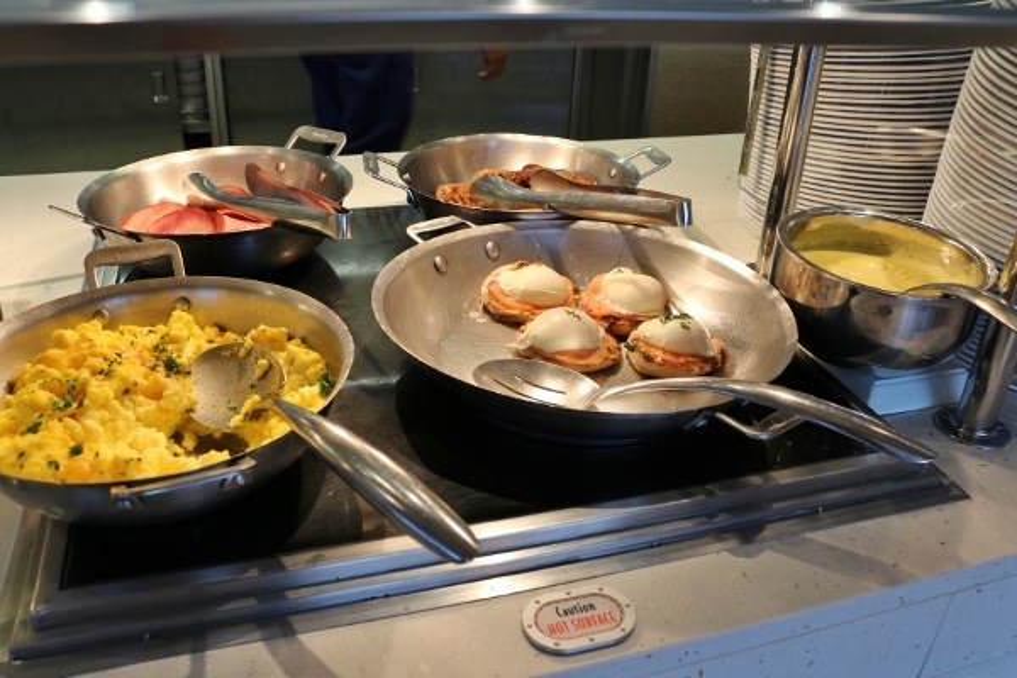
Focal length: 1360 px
Q: I'd like to know the width of the stainless steel bowl. [m] Round it. Tell me briefly.
A: Probably around 0.15 m.
Q: Do you think the metal pot seen at (575,251) or the stainless steel bowl is closer to the camera? Tell me briefly.
A: The closer one is the stainless steel bowl.
